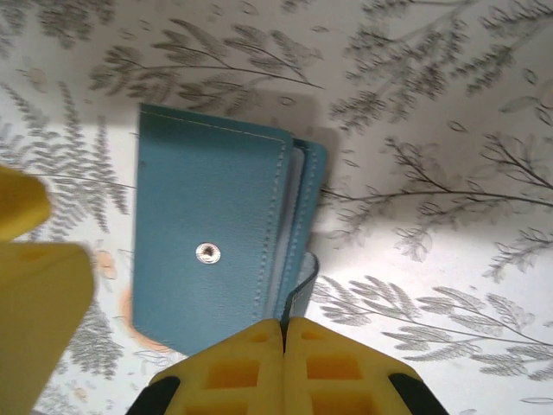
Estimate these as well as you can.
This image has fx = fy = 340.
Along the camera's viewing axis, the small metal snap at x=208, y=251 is 0.13 m out.
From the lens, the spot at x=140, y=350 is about 0.20 m away.
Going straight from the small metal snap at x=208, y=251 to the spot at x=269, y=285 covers 0.03 m.
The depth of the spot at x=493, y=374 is 0.13 m.
